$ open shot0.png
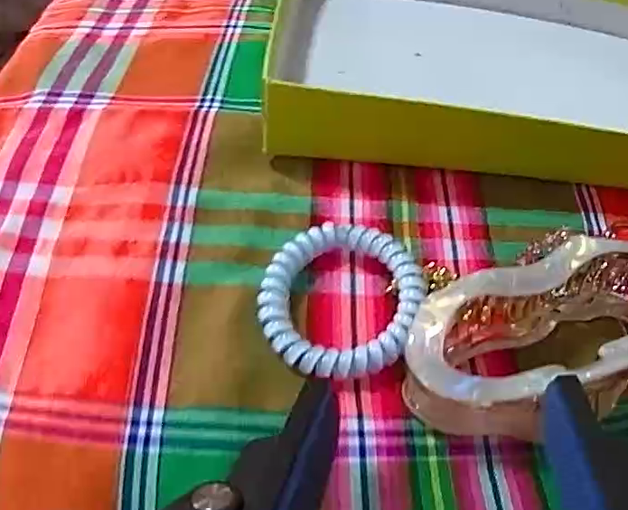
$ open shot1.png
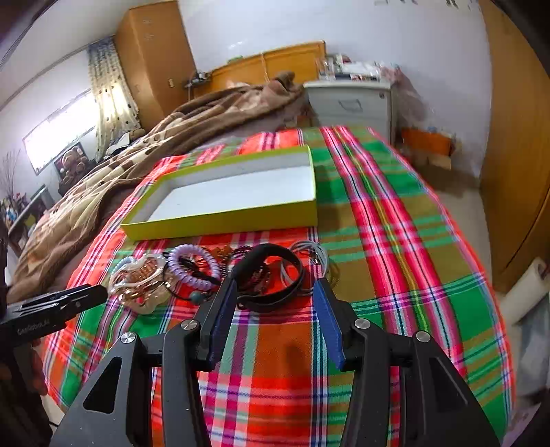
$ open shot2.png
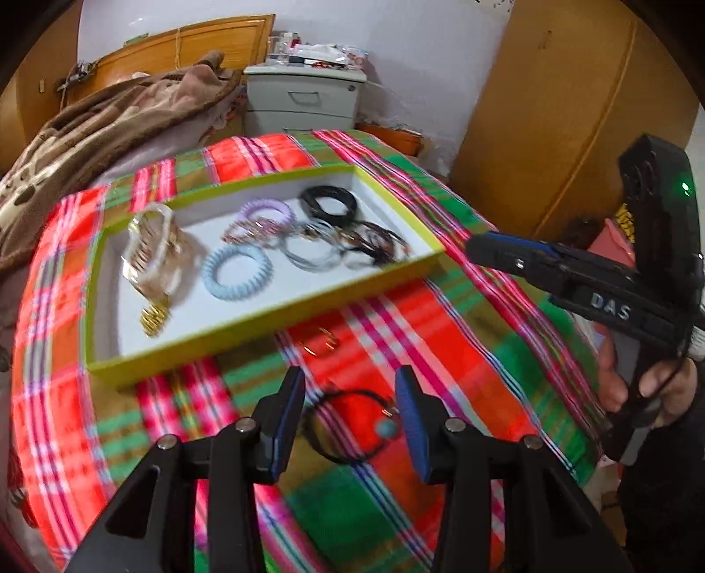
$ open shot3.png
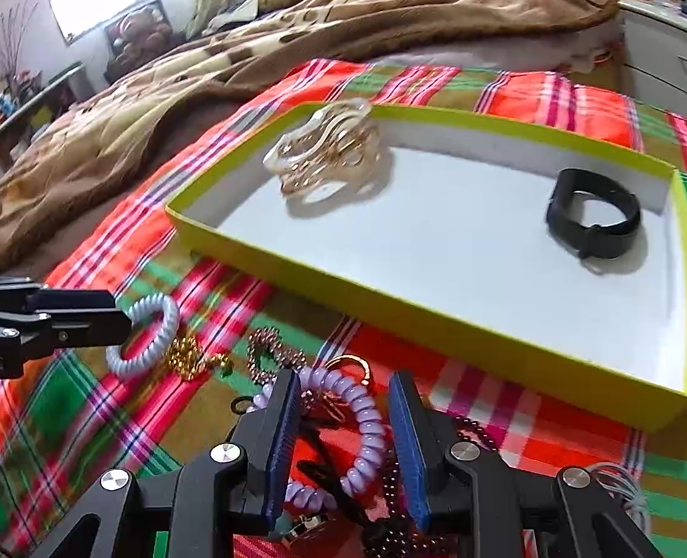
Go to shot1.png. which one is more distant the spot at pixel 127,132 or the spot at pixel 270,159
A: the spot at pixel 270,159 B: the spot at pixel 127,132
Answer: B
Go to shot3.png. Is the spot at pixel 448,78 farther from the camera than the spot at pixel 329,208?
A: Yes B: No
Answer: A
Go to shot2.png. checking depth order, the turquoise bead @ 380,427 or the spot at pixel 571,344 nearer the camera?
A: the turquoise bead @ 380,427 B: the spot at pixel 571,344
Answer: A
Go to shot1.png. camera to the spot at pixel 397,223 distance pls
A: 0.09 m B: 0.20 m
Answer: B
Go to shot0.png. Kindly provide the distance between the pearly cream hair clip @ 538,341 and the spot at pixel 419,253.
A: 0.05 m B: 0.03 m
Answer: A
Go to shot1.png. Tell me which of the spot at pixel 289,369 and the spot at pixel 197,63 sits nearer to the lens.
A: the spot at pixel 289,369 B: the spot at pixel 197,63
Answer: A
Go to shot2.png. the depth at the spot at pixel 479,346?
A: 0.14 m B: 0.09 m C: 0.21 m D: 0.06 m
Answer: C
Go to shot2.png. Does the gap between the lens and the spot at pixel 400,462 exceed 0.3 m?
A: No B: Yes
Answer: A
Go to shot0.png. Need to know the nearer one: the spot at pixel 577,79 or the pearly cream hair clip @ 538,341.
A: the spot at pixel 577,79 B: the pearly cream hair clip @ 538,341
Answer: B
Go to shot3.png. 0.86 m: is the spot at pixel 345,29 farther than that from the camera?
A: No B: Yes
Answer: A
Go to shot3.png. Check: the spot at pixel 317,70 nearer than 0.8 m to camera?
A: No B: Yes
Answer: B
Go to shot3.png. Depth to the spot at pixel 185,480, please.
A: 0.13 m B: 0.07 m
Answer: B
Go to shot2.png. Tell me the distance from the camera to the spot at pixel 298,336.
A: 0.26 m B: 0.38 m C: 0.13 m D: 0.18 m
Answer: D
